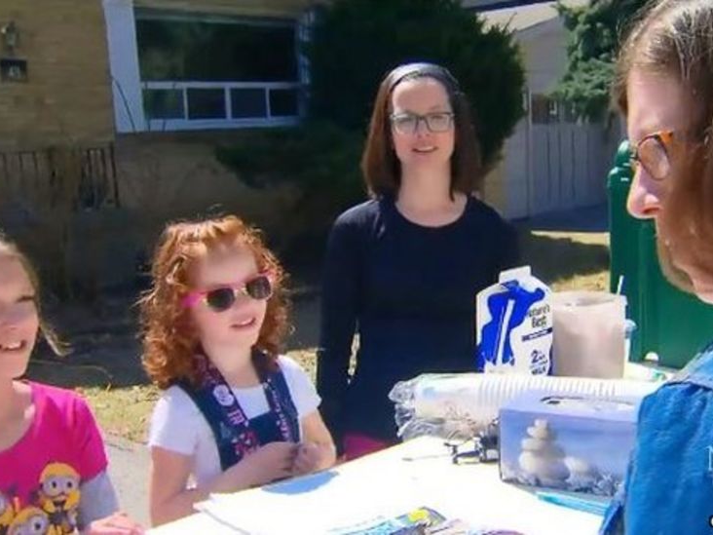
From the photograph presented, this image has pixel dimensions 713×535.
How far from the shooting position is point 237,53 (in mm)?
10830

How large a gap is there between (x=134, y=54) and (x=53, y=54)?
0.89m

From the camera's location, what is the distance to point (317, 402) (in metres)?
2.18

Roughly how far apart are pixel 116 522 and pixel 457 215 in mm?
1232

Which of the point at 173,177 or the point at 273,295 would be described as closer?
the point at 273,295

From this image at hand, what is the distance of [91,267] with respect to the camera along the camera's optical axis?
342 inches

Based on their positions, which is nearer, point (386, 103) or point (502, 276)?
point (502, 276)

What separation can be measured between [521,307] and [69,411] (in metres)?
0.99

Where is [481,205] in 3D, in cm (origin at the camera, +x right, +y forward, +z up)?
(34, 251, 17)

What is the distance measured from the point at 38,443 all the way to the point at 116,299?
7166 mm

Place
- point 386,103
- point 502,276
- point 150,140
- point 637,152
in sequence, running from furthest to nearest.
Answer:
point 150,140 > point 386,103 > point 502,276 > point 637,152

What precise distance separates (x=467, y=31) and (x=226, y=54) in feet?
9.21

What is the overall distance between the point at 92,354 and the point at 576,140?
11.3 m

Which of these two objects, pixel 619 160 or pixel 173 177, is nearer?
pixel 619 160

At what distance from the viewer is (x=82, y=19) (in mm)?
9143

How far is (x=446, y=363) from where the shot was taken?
2.36 meters

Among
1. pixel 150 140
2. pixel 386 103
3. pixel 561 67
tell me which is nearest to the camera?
pixel 386 103

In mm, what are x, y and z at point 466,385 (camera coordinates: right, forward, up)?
(225, 1874, -242)

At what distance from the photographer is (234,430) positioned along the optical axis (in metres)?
1.96

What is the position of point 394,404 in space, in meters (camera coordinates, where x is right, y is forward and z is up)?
(0.10, 2.27, -0.34)

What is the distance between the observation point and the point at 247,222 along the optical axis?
10.3 metres

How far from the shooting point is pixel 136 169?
379 inches

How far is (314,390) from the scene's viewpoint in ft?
7.25
